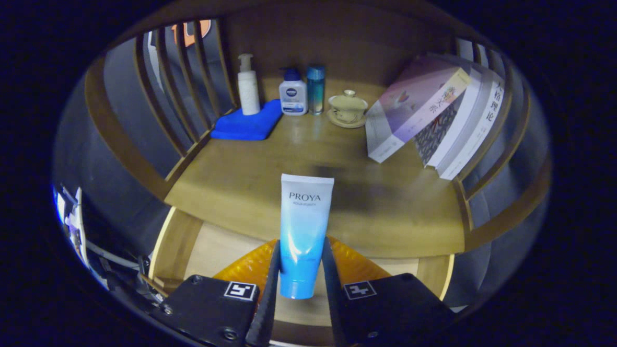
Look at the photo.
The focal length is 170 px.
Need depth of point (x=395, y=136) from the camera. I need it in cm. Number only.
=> 21.9
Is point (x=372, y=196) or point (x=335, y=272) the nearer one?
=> point (x=335, y=272)
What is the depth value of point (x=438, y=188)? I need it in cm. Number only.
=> 22.7
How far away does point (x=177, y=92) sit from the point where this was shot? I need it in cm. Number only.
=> 19.7
